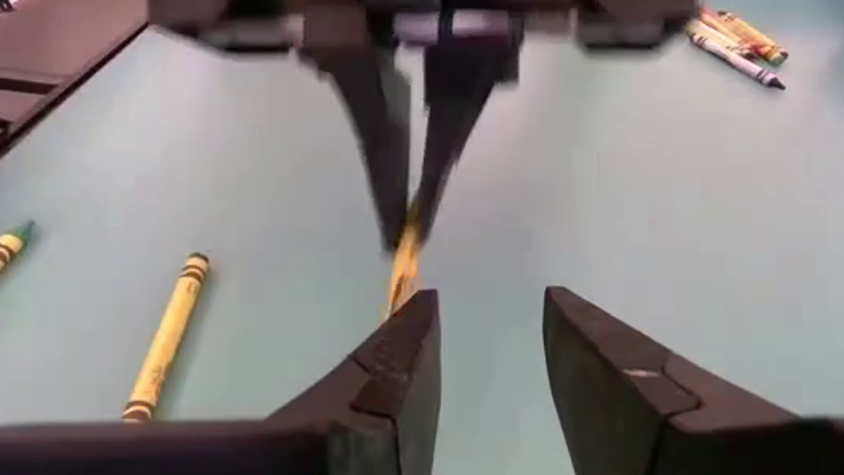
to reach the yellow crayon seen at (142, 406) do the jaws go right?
No.

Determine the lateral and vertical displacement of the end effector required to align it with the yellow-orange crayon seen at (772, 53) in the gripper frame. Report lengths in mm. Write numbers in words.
Two hundred sixty-one millimetres to the right; forty-three millimetres up.

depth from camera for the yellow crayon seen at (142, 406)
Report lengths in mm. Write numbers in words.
One hundred seventy-three millimetres.

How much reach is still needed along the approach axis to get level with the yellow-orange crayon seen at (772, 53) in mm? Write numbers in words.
Three hundred fifty millimetres.

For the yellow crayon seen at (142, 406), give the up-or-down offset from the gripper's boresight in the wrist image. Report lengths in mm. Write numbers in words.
Sixty millimetres down.

